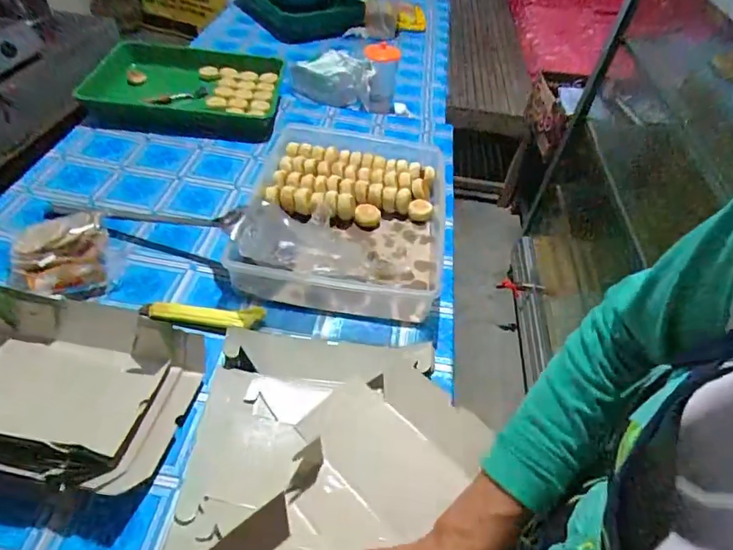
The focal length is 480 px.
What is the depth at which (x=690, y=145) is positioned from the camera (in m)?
1.430

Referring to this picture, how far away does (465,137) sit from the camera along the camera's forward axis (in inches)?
67.33

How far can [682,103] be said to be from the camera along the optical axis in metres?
1.343

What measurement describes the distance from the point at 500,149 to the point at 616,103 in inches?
19.35

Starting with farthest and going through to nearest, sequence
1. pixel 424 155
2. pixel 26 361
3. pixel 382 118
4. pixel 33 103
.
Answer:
pixel 33 103 → pixel 382 118 → pixel 424 155 → pixel 26 361

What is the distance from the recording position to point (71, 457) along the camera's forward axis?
0.436 metres

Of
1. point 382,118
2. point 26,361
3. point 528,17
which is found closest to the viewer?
point 26,361

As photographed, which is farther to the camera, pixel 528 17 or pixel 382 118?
pixel 528 17

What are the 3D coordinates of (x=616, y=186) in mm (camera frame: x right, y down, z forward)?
(784, -277, 1503)

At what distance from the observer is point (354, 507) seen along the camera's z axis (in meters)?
0.463

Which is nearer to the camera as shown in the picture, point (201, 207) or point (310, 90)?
point (201, 207)

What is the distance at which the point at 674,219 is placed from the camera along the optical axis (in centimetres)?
152.0

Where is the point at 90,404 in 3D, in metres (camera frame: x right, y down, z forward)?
(-0.292, 0.137, 0.507)

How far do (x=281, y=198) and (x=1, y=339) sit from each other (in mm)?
380

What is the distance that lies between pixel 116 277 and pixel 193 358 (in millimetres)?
185

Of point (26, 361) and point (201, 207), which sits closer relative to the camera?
point (26, 361)

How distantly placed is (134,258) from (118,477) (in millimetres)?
316

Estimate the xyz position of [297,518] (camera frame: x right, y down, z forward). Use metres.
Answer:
(-0.064, 0.227, 0.448)

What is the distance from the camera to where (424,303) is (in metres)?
0.612

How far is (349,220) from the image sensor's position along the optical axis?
742 mm

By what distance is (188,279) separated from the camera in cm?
63.7

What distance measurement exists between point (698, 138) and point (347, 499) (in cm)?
150.9

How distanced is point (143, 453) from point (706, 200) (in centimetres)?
168.8
